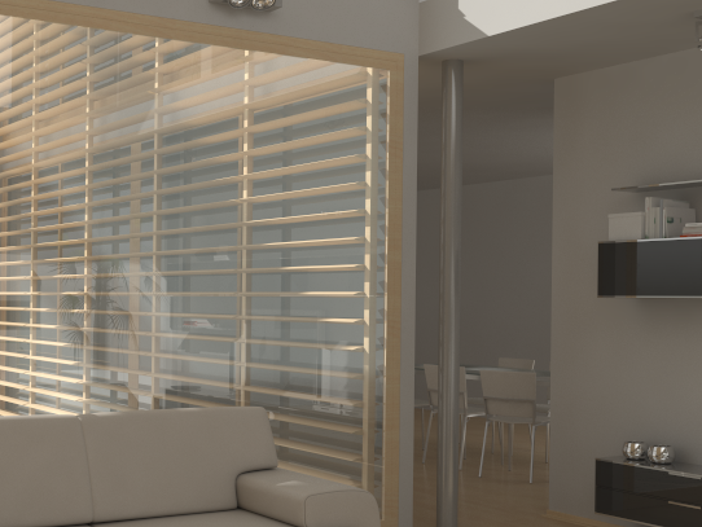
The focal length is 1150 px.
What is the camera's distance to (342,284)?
6.24 m

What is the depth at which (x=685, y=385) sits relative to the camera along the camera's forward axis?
20.9 feet

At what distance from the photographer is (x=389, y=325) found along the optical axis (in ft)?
21.0

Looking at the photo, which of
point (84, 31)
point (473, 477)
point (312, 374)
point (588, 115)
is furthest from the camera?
point (473, 477)

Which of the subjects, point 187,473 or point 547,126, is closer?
point 187,473

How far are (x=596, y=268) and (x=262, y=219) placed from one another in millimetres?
2142

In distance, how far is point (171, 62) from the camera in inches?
223

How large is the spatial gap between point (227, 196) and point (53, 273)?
1014mm

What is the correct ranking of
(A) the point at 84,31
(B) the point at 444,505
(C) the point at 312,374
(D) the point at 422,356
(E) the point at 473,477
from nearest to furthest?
(A) the point at 84,31 < (C) the point at 312,374 < (B) the point at 444,505 < (E) the point at 473,477 < (D) the point at 422,356

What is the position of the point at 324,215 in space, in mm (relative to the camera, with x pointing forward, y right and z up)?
(6181, -145, 256)

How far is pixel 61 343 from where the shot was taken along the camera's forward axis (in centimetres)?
530

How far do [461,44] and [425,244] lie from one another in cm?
805

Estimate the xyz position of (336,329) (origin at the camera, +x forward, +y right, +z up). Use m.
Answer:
(6.21, -0.08, -0.36)

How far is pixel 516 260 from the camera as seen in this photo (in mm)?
12958

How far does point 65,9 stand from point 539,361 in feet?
27.3

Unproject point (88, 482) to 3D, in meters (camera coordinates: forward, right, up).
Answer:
(4.41, -1.03, -0.86)

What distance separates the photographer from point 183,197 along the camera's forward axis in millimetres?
5691

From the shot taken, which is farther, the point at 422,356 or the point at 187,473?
the point at 422,356

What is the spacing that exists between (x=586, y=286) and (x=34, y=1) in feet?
11.8

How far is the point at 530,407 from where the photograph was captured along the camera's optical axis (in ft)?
28.0

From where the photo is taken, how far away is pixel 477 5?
617 centimetres

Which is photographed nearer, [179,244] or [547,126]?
[179,244]

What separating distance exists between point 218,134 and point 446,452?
2252 mm
